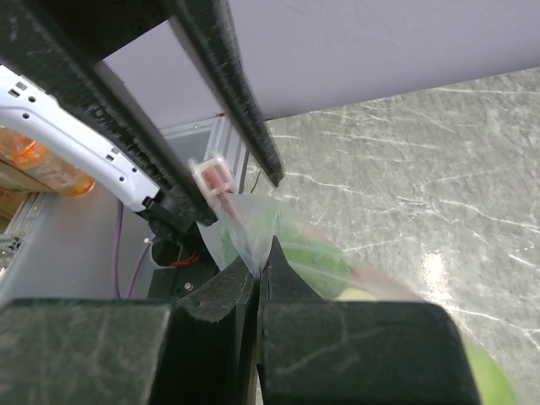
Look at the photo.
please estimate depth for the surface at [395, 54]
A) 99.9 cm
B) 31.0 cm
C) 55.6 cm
C) 55.6 cm
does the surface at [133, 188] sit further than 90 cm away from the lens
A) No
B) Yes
A) No
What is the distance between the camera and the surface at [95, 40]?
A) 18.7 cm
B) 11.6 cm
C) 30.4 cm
B) 11.6 cm
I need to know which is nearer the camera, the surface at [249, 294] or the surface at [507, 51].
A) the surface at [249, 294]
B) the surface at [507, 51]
A) the surface at [249, 294]
